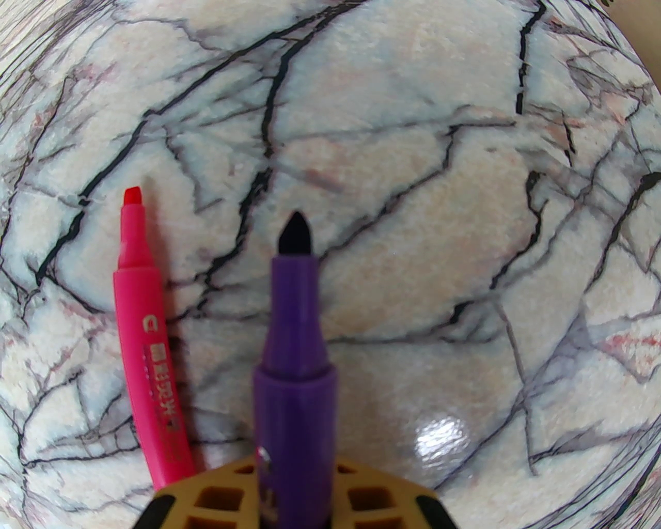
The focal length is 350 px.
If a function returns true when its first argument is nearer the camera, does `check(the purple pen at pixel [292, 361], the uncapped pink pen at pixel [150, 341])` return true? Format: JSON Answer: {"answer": "yes"}
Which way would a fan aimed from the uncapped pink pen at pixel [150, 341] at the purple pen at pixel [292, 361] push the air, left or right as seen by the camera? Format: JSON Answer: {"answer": "right"}
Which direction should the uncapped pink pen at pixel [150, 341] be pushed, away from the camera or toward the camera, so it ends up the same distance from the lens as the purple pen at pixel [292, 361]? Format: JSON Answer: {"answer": "toward the camera"}
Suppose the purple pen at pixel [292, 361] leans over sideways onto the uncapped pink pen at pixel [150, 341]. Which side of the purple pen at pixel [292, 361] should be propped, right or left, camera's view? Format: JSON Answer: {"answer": "left"}
